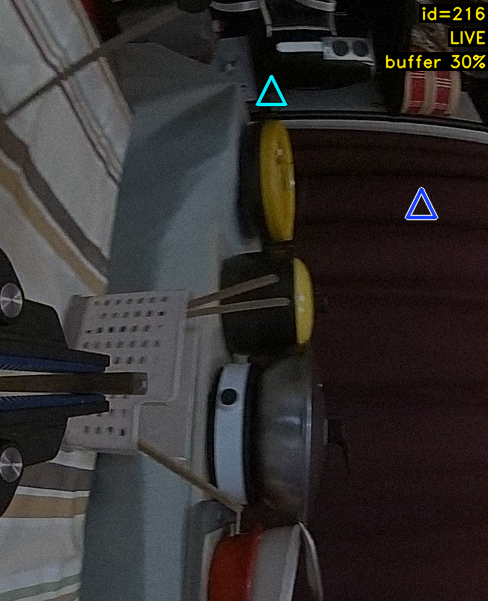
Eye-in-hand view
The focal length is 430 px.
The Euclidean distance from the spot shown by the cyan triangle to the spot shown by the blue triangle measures 0.585 m.
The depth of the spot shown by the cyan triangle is 1.213 m.
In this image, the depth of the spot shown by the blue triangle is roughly 1.322 m.
